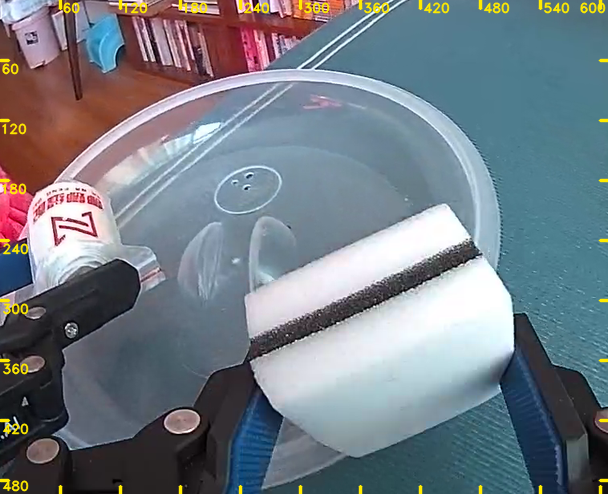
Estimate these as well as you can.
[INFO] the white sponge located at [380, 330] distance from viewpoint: 86 mm
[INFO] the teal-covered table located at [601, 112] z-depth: 247 mm
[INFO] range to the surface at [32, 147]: 1893 mm
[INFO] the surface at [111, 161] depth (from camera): 264 mm
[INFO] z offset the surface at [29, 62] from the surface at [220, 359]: 2341 mm
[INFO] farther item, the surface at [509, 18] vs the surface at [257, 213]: the surface at [509, 18]
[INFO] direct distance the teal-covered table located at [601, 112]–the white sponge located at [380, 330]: 248 mm
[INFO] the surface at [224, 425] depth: 83 mm
